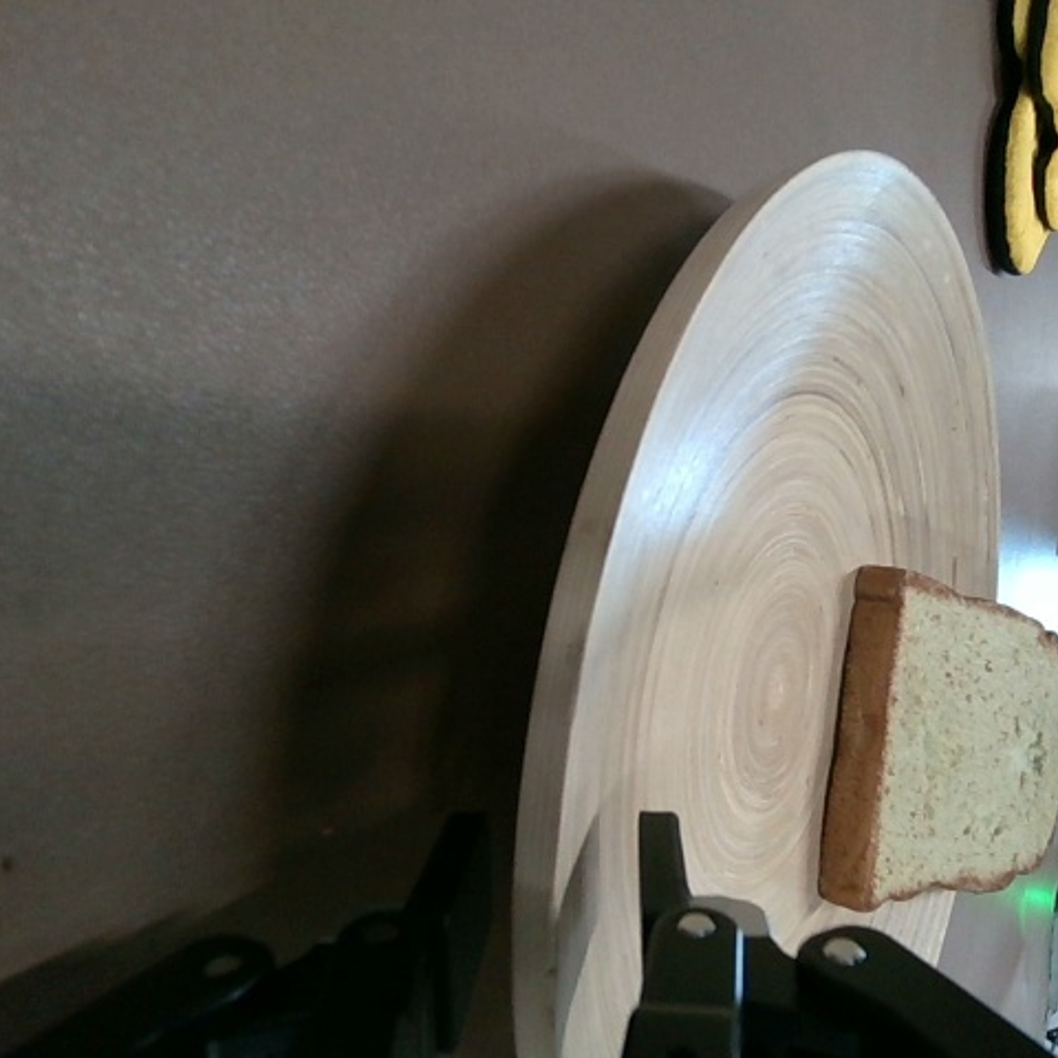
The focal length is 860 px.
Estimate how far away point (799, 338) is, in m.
0.23
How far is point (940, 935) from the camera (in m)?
0.35
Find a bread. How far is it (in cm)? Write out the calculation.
Location: (966, 750)
Endpoints: (931, 889), (970, 598)
Size in the image = √((970 − 931)² + (889 − 598)²) = 294 px
Physical size ≈ 10.7 cm
Distance = focal length × physical size ÷ size in the image = 860 × 10.7 ÷ 294 = 31.3 cm
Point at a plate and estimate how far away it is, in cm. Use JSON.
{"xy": [790, 441], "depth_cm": 24.6}
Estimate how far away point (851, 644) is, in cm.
30.5
